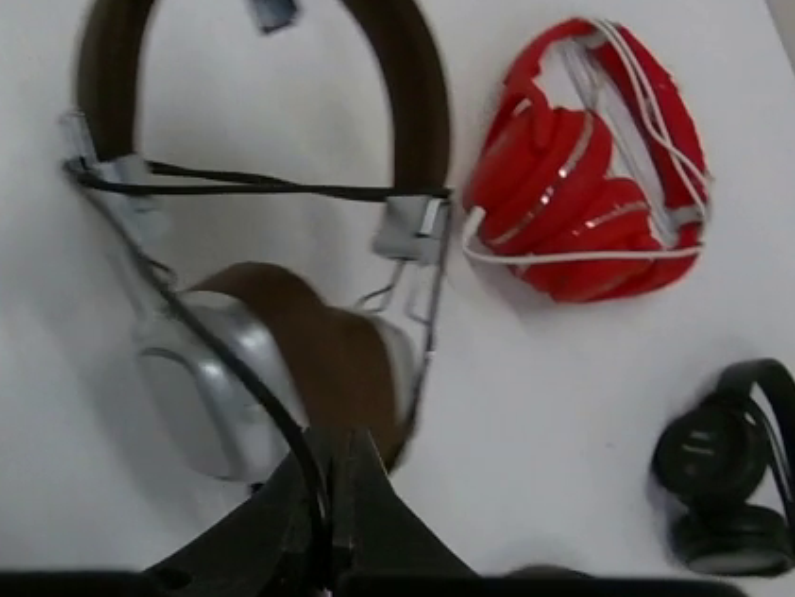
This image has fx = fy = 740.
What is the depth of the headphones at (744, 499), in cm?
48.6
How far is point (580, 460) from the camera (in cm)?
47.5
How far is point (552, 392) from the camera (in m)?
0.467
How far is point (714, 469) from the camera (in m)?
0.464
